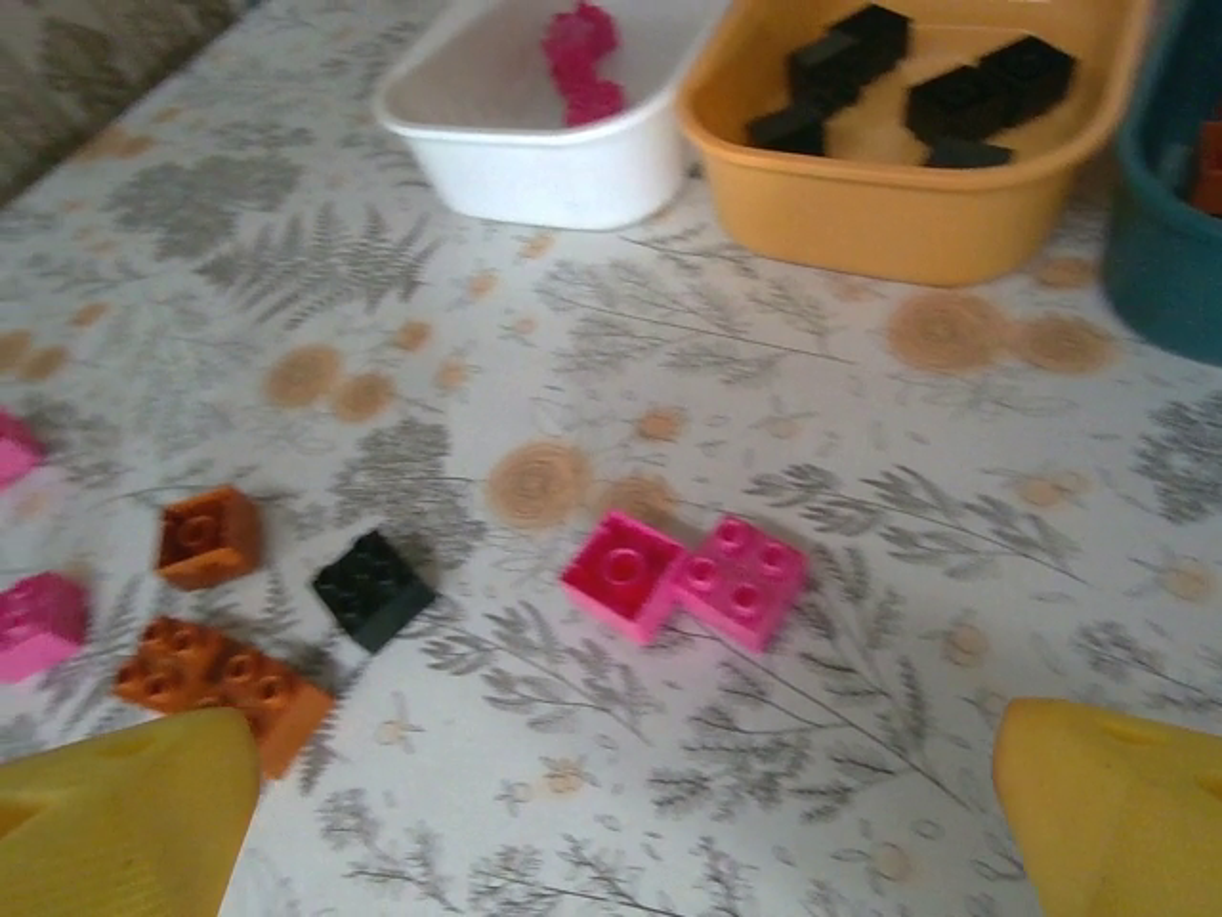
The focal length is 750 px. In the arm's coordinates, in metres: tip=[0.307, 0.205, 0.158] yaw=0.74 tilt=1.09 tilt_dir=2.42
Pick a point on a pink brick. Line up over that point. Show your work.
Pink brick: pixel (44, 616)
Going straight down, the gripper lands at: (732, 888)
Gap right in the image ≈ -0.255 m
Gap up in the image ≈ 0.099 m
Image right, in the arm's axes = (cos(yaw), sin(yaw)) = (cos(0.74), sin(0.74)) = (0.738, 0.674)
Image up, in the arm's axes = (-sin(yaw), cos(yaw)) = (-0.674, 0.738)
Move = gap right × image right + gap up × image up = -0.255 × (0.738, 0.674) + 0.099 × (-0.674, 0.738) = (-0.255, -0.099) m
Target = tip + move = (0.307, 0.205) + (-0.255, -0.099) = (0.052, 0.106) m
Length of the move = √((-0.255)² + (-0.099)²) = 0.274 m
Lined up already (within 0.02 m)? 0.274 ≥ 0.02, so no
